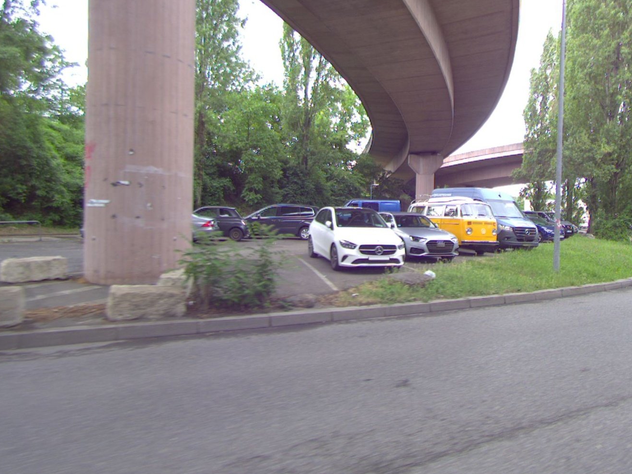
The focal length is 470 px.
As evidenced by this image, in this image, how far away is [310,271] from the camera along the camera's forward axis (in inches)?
438

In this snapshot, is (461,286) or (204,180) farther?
(204,180)

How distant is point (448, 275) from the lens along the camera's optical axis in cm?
1079

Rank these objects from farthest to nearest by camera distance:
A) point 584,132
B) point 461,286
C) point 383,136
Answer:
point 383,136, point 584,132, point 461,286

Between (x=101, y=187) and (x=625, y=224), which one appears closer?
(x=101, y=187)

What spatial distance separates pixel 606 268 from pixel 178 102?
13064 millimetres

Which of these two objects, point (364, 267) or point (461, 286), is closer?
point (461, 286)

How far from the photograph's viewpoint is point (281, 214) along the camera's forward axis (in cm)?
2368

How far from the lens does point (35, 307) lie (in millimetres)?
7394

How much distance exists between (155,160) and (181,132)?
85cm

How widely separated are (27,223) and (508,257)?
21.1 meters

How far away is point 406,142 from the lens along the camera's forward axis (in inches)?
1978

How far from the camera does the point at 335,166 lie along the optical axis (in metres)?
48.5

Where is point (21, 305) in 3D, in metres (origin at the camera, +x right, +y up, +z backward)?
(-4.20, -0.93, -7.42)

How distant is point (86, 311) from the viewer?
7.37 meters

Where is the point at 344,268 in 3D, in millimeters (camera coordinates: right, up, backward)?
(714, -740, -11575)

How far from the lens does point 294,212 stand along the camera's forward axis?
933 inches

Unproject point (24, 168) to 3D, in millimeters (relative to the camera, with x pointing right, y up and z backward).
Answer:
(-13298, 3041, -23638)

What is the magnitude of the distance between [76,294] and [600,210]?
36.0 m

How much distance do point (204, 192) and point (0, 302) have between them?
26.9m

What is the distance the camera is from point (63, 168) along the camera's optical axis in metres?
25.4

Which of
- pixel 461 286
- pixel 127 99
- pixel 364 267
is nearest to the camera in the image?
pixel 127 99

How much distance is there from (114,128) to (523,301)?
28.6ft
